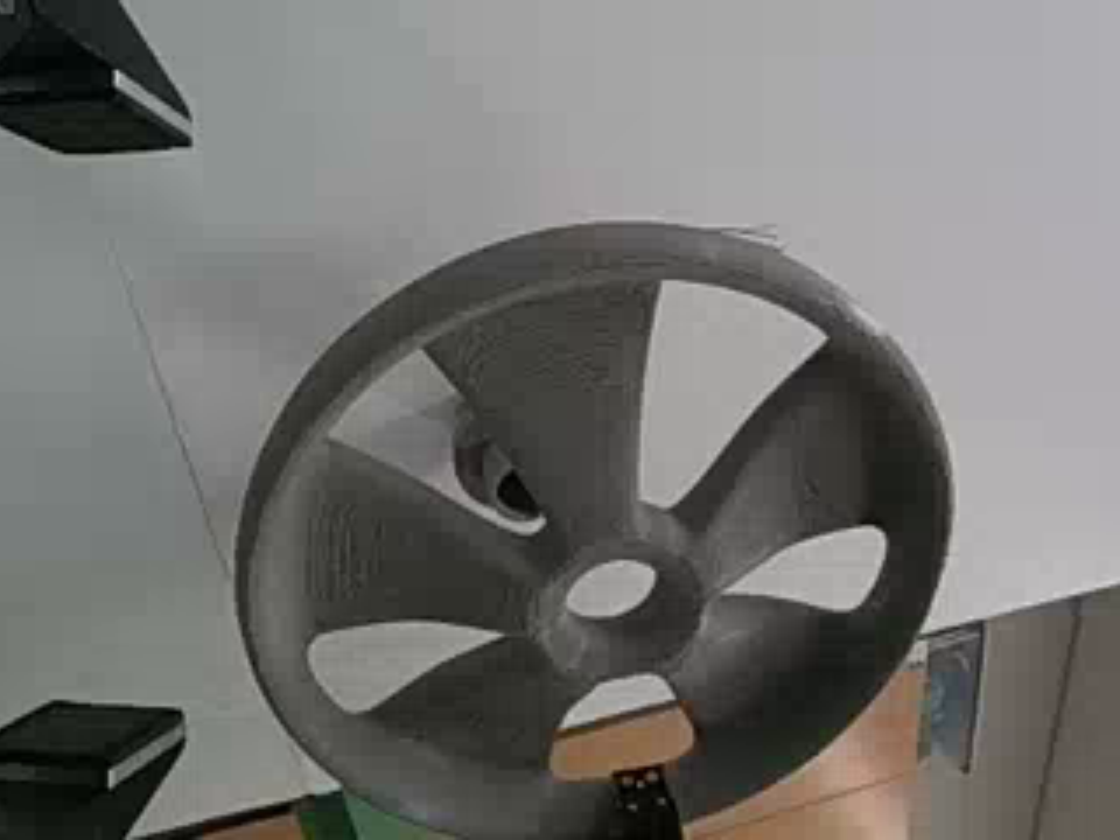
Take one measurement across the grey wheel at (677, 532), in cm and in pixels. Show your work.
Actual size ~ 27.9 cm
Opposite edges: (239, 532), (946, 532)
Size in pixels = 946 - 239 = 707 px
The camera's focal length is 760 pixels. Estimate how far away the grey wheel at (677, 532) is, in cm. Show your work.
Distance = focal length * actual size / size in pixels = 760 * 27.9 / 707 = 30.0 cm
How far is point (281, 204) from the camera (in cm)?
42.8
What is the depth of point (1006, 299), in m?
0.555
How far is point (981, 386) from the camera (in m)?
0.581
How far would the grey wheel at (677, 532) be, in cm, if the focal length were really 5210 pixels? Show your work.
Distance = focal length * actual size / size in pixels = 5210 * 27.9 / 707 = 205.6 cm
